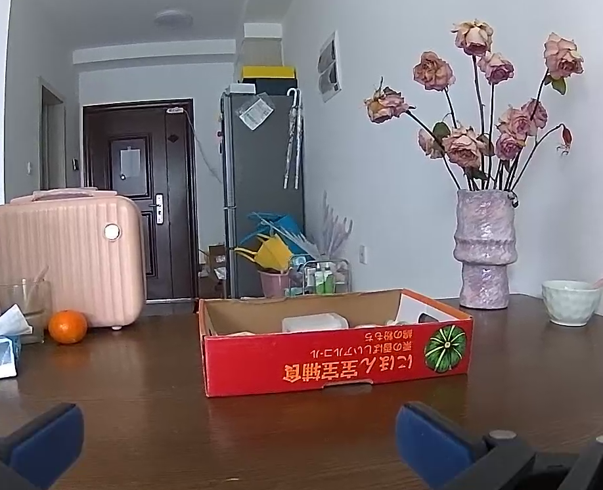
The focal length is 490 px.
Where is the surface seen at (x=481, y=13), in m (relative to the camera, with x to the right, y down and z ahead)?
(0.510, -0.642, 1.191)

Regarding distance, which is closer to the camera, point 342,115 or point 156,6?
point 342,115

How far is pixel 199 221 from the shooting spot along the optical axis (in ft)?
16.410

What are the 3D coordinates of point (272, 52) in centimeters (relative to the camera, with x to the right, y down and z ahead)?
(-20.8, -163.0, 394.3)

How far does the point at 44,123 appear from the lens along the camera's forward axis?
361.6 cm

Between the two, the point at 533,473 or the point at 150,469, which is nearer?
the point at 533,473

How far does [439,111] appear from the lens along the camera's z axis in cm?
154.1

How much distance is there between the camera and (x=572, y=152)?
0.929 meters

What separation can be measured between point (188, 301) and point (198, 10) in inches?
111.83

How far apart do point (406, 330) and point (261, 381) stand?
0.174 meters

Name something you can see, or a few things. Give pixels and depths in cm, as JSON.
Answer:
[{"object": "orange", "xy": [67, 327], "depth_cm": 70.2}, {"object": "bowl", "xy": [570, 302], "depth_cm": 76.6}, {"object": "table", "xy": [278, 439], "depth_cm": 41.4}, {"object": "red cardboard box", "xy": [337, 363], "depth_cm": 53.1}, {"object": "bench", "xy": [146, 406], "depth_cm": 48.0}]

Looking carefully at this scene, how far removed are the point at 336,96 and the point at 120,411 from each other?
240.3 cm

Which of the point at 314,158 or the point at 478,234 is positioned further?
the point at 314,158

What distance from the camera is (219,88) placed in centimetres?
493.5

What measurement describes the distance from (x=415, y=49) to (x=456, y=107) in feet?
1.158

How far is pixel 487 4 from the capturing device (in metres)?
1.154

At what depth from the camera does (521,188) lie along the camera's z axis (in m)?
1.118

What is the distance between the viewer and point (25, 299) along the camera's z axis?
720 mm
